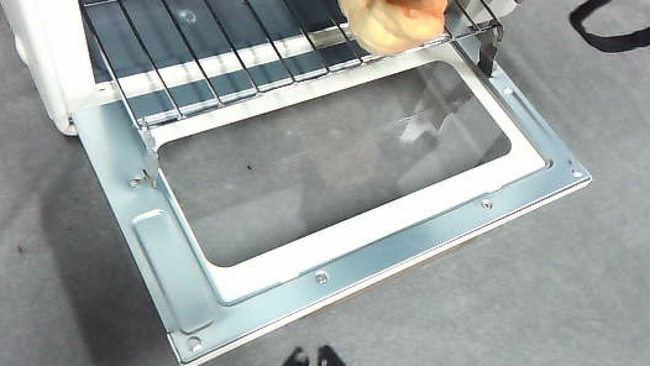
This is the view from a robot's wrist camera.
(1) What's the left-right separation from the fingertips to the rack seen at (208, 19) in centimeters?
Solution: left by 7.5 centimetres
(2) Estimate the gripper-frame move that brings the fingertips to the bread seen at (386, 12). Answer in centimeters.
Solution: right by 3.5 centimetres, up by 7.5 centimetres and forward by 18.2 centimetres
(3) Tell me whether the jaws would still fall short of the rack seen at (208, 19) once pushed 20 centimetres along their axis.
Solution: yes
